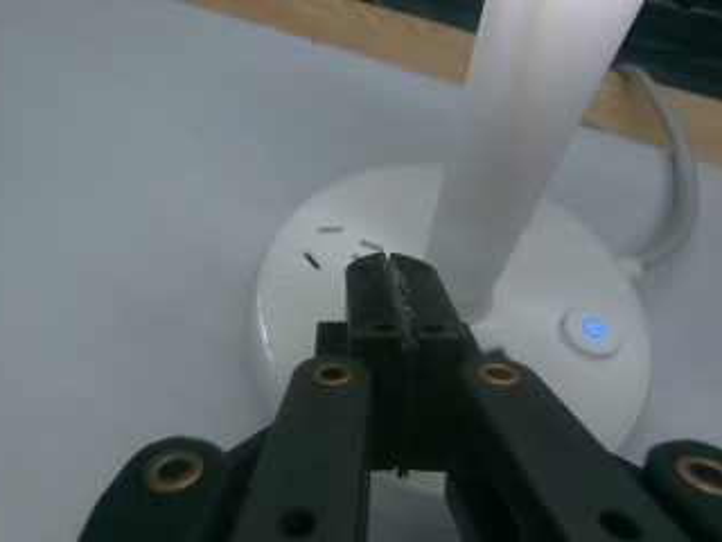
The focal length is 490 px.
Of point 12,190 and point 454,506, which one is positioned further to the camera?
point 12,190

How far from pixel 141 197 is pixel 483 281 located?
14.4 cm

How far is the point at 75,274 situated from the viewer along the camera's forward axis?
17.3 centimetres

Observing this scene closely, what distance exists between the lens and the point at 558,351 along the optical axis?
0.449ft

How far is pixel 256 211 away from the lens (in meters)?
0.20

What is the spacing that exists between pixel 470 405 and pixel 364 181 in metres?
0.12

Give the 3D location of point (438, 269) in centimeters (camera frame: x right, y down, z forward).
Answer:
(1.9, 0.0, 12.3)

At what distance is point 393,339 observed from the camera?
0.250 ft

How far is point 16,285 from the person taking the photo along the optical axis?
0.17 meters

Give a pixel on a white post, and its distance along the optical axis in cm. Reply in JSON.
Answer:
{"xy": [520, 136], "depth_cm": 9.0}

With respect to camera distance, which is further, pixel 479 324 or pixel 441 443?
pixel 479 324

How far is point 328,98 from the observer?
24.5 centimetres

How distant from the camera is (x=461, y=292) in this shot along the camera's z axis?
13.3cm

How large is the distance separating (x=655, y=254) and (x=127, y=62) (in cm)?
26.3

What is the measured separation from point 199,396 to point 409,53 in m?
0.23

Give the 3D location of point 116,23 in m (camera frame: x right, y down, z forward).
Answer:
(-0.140, -0.141, 0.272)

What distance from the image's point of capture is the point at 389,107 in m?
0.24

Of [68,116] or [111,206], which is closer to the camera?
[111,206]
